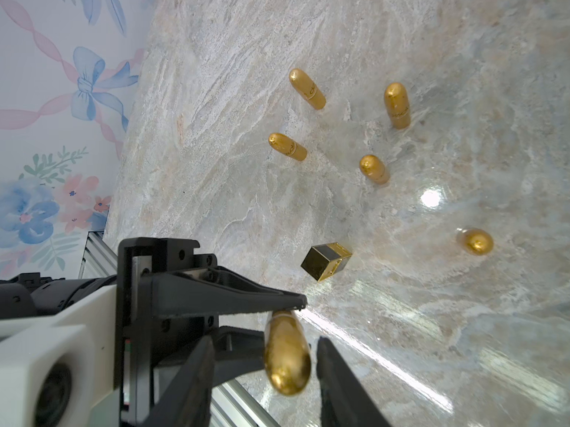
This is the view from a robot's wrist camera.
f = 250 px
| the cap @ [286, 359] separation from fingertips | 0.7 cm. |
